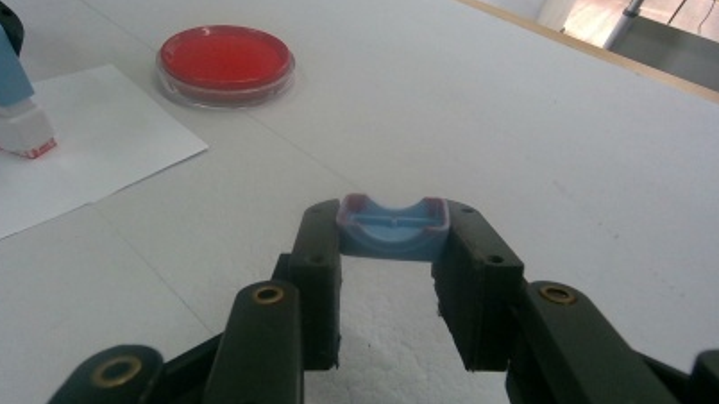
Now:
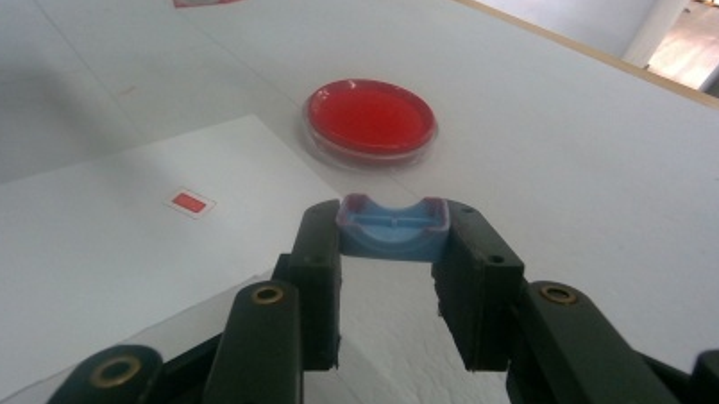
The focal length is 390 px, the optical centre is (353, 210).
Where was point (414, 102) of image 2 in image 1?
[268, 41]
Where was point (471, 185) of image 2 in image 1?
[325, 114]
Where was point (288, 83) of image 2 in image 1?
[153, 35]
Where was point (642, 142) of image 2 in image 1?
[498, 72]
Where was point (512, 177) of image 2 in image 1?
[367, 106]
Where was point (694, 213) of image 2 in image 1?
[530, 126]
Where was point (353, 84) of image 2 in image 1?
[207, 31]
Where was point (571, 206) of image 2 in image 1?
[418, 126]
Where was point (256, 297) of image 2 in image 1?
on the gripper
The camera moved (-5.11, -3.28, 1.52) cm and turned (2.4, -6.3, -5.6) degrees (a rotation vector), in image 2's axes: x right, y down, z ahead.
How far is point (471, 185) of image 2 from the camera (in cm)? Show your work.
Match in image 1: (325, 114)
Lens distortion: small
Corrected for the turn = (325, 114) rotated by (-2.4, 6.3, 5.6) degrees = (377, 131)
Parallax in x = 377 - 471 = -94 px
Pixels from centre = 377 - 353 = 24 px
Depth = (focal length × move right - pixels from centre × move ahead) / parallax = (390 × (-5.11) - 24 × 1.52) / (-94) = (-1992.9 - 36.48) / (-94) = -2029.38 / (-94) = 21.6 cm
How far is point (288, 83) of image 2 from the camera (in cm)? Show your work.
Match in image 1: (153, 35)
Lens distortion: small
Corrected for the turn = (153, 35) rotated by (-2.4, 6.3, 5.6) degrees = (223, 46)
Parallax in x = 223 - 288 = -65 px
Pixels from centre = 223 - 353 = -130 px
Depth = (focal length × move right - pixels from centre × move ahead) / parallax = (390 × (-5.11) - (-130) × 1.52) / (-65) = (-1992.9 - (-197.6)) / (-65) = -1795.3 / (-65) = 27.6 cm
